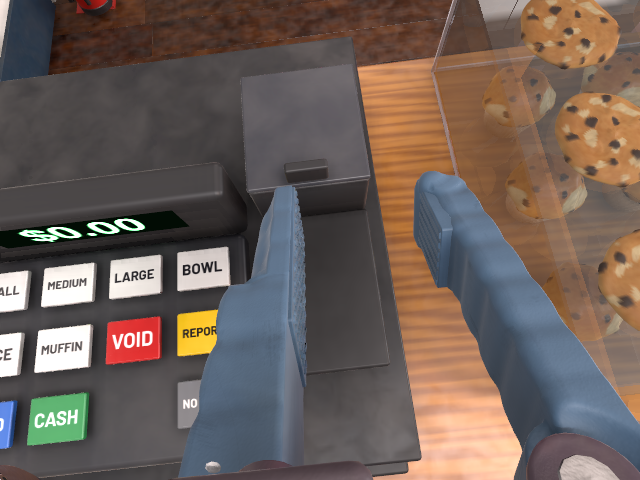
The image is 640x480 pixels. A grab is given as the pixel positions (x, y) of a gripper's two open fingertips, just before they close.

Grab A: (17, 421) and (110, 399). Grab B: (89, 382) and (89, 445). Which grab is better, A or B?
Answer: B

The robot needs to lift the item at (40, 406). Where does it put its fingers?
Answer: [[66, 455], [67, 380]]

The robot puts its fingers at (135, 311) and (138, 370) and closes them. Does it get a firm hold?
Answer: Yes

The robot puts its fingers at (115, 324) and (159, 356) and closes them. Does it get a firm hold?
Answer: No

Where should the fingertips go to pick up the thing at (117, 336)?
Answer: [[136, 377], [138, 306]]

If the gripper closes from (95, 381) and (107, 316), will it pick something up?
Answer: No

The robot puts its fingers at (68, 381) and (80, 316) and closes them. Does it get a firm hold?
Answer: Yes

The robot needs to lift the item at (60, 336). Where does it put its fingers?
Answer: [[66, 318], [71, 380]]

